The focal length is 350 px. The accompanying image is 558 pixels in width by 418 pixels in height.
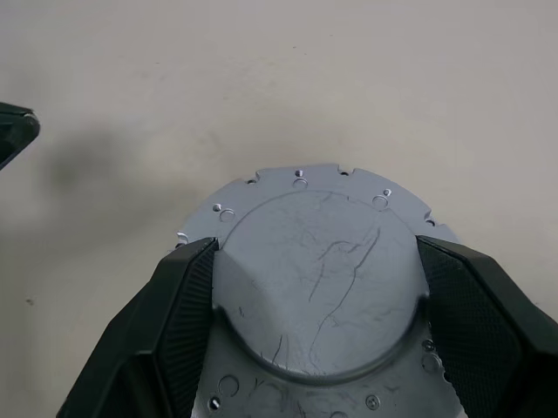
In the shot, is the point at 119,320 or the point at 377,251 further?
the point at 377,251

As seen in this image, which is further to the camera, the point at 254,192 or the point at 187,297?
the point at 254,192

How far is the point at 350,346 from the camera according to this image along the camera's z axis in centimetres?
8.2

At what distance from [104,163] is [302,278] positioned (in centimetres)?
13.9

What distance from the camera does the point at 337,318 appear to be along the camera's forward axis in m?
0.085

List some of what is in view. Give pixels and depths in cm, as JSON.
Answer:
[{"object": "round silver-grey lid", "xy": [300, 187], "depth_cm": 10.9}]

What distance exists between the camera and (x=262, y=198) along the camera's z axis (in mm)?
107

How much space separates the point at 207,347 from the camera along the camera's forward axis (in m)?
0.084

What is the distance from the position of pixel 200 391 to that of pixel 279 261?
0.120 feet

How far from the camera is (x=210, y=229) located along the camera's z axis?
4.08 inches

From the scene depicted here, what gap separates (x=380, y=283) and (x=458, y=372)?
0.085 ft

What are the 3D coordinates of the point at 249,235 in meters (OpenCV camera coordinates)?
(-0.007, 0.008, 0.100)

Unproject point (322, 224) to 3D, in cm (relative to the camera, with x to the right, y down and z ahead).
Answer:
(1.4, 0.4, 10.0)

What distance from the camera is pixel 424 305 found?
0.088m

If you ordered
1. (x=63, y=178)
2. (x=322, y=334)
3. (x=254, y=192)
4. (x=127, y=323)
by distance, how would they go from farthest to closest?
(x=63, y=178)
(x=254, y=192)
(x=322, y=334)
(x=127, y=323)

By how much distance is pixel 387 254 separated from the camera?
0.311 ft

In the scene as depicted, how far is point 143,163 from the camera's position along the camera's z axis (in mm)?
179
